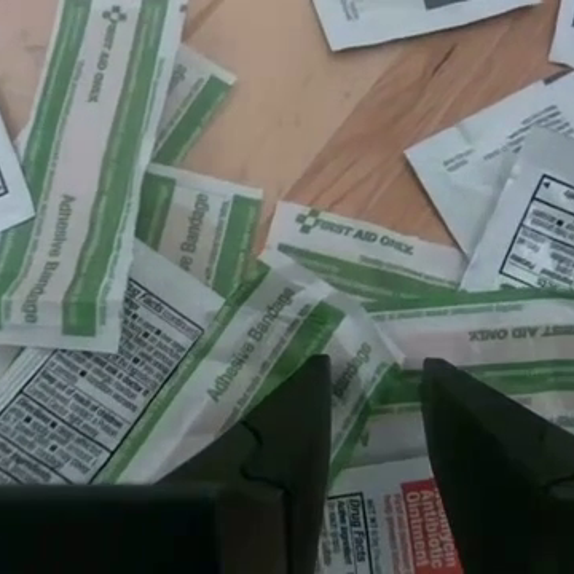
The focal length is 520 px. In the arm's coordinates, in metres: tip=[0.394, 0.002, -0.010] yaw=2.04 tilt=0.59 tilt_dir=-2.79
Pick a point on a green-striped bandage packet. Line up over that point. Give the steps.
Green-striped bandage packet: pixel (196, 224)
Spot straight below the gripper: (377, 376)
Error right in the image ≈ -0.040 m
Error up in the image ≈ 0.034 m
Image right, in the arm's axes = (cos(yaw), sin(yaw)) = (cos(2.04), sin(2.04)) = (-0.452, 0.892)
Image up, in the arm's axes = (-sin(yaw), cos(yaw)) = (-0.892, -0.452)
Move = error right × image right + error up × image up = -0.040 × (-0.452, 0.892) + 0.034 × (-0.892, -0.452) = (-0.012, -0.051) m
Target = tip + move = (0.394, 0.002) + (-0.012, -0.051) = (0.382, -0.049) m
Length of the move = √((-0.012)² + (-0.051)²) = 0.052 m
Already lined up (within 0.02 m)? 0.052 ≥ 0.02, so no
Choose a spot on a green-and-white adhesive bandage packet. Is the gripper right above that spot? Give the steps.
Green-and-white adhesive bandage packet: pixel (375, 262)
Spot straight below the gripper: (377, 376)
Error right in the image ≈ 0.000 m
Error up in the image ≈ 0.026 m
Image right, in the arm's axes = (cos(yaw), sin(yaw)) = (cos(2.04), sin(2.04)) = (-0.452, 0.892)
Image up, in the arm's axes = (-sin(yaw), cos(yaw)) = (-0.892, -0.452)
Move = error right × image right + error up × image up = 0.000 × (-0.452, 0.892) + 0.026 × (-0.892, -0.452) = (-0.023, -0.012) m
Target = tip + move = (0.394, 0.002) + (-0.023, -0.012) = (0.371, -0.010) m
Length of the move = √((-0.023)² + (-0.012)²) = 0.026 m
Lined up (within 0.02 m)? 0.026 ≥ 0.02, so no
